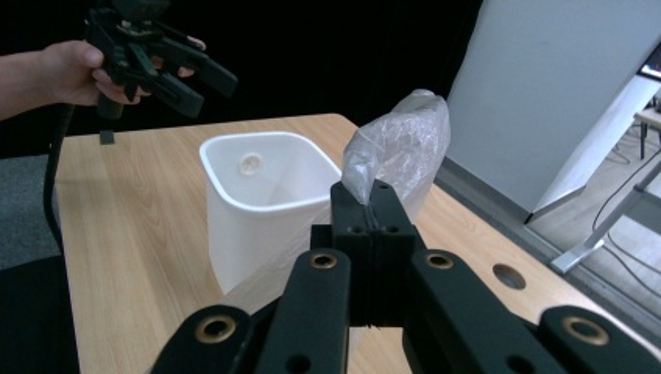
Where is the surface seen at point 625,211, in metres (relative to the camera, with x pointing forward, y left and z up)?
(1.529, -1.347, -0.112)

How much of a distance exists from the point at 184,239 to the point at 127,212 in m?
0.092

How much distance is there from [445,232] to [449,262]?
1.708 ft

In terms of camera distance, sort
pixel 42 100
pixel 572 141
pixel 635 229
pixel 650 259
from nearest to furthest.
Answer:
pixel 42 100 → pixel 572 141 → pixel 650 259 → pixel 635 229

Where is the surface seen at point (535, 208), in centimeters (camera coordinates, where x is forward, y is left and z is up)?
(174.6, -106.6, -11.2)

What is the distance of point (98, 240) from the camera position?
40.3 centimetres

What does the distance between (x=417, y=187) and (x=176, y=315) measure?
12.42 inches

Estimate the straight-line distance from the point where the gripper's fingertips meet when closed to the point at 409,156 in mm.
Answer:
39

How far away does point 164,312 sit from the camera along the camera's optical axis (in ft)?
1.143

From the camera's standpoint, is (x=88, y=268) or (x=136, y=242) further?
(x=136, y=242)

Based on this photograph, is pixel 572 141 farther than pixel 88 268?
Yes

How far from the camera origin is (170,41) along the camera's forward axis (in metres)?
0.349

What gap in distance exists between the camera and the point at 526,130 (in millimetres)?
1692

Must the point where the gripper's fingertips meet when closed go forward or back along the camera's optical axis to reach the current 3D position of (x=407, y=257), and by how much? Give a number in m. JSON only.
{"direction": "back", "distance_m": 0.033}

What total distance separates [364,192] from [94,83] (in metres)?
0.372

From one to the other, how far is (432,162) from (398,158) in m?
0.020

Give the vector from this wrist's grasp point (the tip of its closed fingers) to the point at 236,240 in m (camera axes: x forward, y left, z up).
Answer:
(0.185, 0.091, -0.041)

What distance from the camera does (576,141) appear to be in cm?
155.1

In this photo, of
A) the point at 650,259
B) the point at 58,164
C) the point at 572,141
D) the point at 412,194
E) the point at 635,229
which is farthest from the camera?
the point at 635,229

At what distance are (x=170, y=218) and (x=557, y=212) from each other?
7.048ft

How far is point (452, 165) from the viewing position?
203.2cm

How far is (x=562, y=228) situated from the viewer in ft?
6.000

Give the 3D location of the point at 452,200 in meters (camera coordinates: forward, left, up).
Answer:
(0.649, -0.236, -0.026)

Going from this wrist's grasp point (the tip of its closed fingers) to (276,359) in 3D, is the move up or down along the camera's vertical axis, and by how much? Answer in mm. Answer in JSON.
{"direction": "down", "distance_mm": 17}

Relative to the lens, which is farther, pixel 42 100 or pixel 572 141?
pixel 572 141

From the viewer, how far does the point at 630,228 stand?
6.474 ft

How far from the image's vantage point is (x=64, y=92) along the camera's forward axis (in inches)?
13.37
